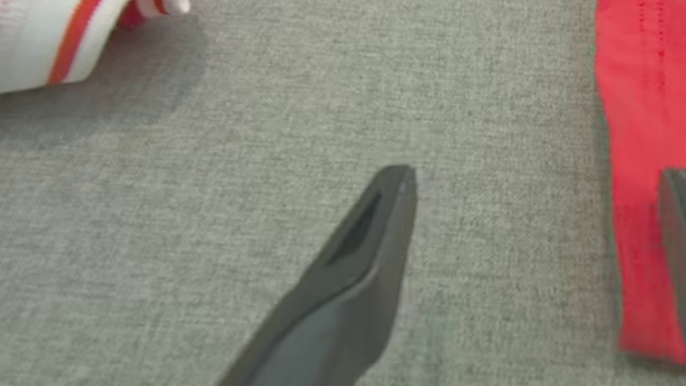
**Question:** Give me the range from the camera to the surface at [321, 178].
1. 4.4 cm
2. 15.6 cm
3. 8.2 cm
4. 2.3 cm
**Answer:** 2

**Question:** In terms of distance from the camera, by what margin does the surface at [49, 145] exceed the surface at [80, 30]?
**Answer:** 2.4 cm.

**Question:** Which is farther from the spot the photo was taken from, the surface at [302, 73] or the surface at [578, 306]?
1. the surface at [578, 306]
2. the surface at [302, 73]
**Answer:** 2

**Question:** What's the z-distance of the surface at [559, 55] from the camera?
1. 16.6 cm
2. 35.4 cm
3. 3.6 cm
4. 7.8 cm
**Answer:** 1

